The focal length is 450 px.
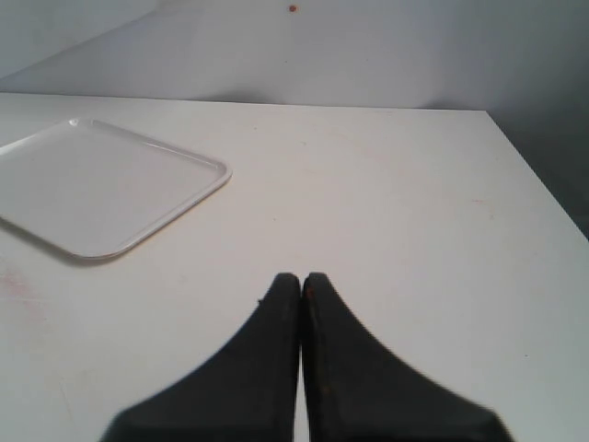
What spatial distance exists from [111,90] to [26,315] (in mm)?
467

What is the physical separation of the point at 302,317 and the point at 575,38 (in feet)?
2.368

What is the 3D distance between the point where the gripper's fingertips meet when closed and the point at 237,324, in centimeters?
22.4

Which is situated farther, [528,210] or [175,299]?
[528,210]

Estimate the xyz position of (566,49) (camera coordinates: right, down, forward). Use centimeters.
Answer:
(39.1, -22.0, 65.6)

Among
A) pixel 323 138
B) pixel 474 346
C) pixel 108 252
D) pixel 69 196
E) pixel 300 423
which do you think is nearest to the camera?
pixel 300 423

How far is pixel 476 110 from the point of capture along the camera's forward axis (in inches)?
27.54

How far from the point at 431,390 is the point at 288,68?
0.671m

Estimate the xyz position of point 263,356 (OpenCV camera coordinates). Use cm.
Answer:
(-0.5, 2.5, 7.6)

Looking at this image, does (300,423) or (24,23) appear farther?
(24,23)

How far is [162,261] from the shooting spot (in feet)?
1.267

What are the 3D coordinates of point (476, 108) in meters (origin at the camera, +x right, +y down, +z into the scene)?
(0.289, -0.150, 0.723)

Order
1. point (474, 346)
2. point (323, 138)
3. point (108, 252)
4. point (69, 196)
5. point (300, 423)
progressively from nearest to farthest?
point (300, 423) → point (474, 346) → point (108, 252) → point (69, 196) → point (323, 138)

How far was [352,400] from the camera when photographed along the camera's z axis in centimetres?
6.0

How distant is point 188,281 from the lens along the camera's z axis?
369mm

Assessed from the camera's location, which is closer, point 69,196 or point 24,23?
point 69,196

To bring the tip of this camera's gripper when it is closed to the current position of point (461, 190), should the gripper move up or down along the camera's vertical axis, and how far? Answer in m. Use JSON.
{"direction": "up", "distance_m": 0.048}

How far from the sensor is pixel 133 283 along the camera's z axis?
0.364 m

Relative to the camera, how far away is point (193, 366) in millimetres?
303

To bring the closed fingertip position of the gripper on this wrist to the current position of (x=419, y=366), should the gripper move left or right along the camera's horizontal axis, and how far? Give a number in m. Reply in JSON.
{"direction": "right", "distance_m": 0.084}

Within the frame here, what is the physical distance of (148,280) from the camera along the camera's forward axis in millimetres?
368

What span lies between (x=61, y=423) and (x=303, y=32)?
1.853 ft

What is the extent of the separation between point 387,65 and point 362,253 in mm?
388

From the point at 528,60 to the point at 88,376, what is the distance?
687 mm

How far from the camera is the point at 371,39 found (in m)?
0.665

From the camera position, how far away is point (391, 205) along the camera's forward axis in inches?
18.57

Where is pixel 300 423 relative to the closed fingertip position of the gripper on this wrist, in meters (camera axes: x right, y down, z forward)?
(0.003, 0.098, 0.154)
